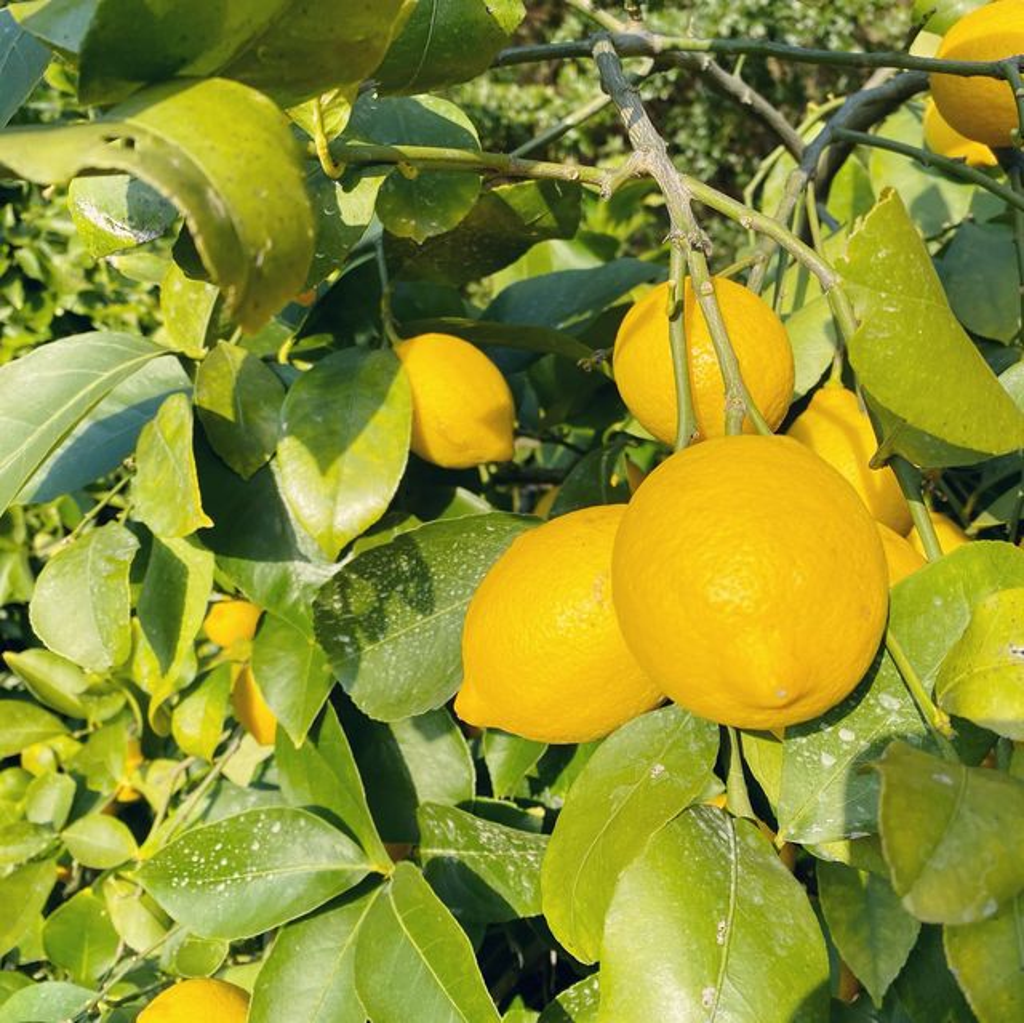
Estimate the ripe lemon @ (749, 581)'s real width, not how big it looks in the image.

Looks like 2.6 inches.

